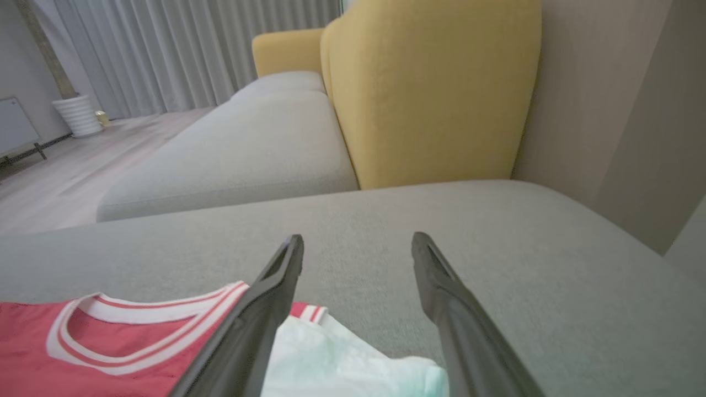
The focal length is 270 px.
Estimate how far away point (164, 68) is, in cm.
309.7
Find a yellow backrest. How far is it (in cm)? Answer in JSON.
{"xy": [430, 69], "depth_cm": 42.2}
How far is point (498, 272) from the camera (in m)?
0.247
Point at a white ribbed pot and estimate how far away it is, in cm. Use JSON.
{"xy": [74, 109], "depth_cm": 249.8}
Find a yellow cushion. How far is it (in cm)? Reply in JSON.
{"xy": [285, 50], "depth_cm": 242.1}
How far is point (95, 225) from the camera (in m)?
0.382
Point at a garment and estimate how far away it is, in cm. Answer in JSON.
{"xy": [96, 345], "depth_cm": 19.6}
